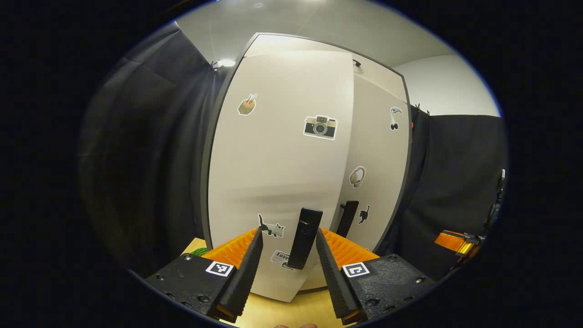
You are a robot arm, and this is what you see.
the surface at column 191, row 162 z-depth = 60.6 centimetres
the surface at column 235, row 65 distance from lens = 17.0 centimetres
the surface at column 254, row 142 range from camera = 16.8 centimetres
